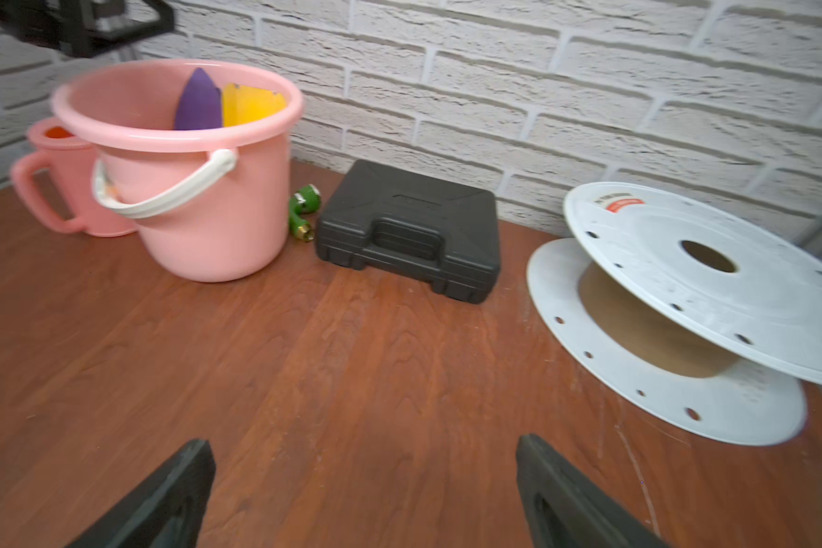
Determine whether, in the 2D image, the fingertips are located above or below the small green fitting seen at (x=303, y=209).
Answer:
In the 2D image, the fingertips are below the small green fitting seen at (x=303, y=209).
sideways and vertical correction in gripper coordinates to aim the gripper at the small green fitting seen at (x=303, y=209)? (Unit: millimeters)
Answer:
It's 103mm left and 42mm down in the gripper's frame.
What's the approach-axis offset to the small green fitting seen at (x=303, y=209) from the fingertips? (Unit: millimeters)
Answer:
413mm more.
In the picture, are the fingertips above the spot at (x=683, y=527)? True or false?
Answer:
True.
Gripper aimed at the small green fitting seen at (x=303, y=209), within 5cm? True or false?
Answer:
false
